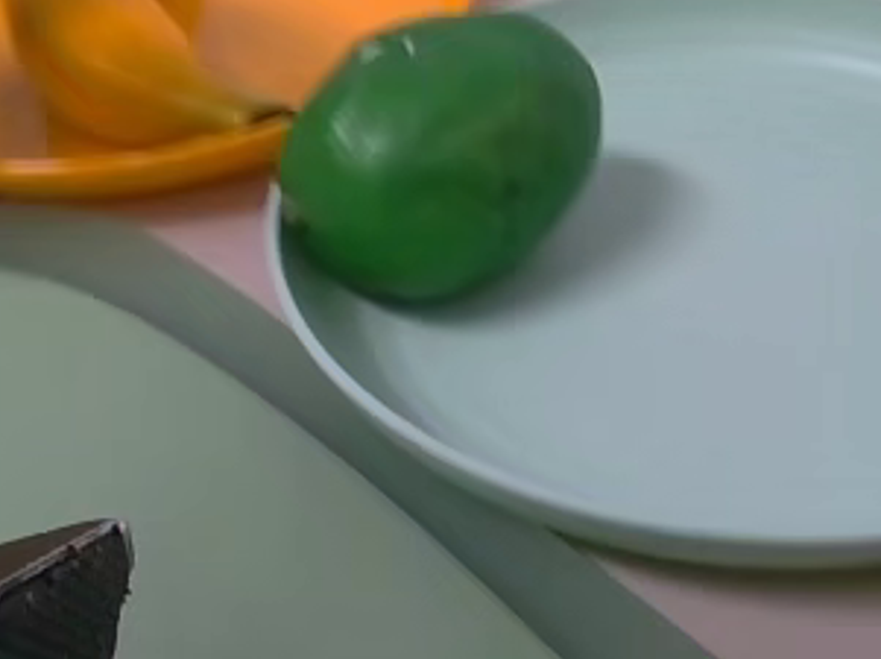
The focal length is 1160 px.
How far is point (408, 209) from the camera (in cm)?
23.5
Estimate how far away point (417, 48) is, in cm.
23.7
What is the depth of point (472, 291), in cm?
25.4
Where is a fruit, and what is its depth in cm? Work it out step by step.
Location: (443, 147)
Opposite edges: (335, 275), (550, 28)
Apparent size = √((550 − 335)² + (275 − 28)²) = 327 px
Physical size ≈ 6.8 cm
Distance from the camera = focal length × physical size ÷ apparent size = 1160 × 6.8 ÷ 327 = 24.1 cm
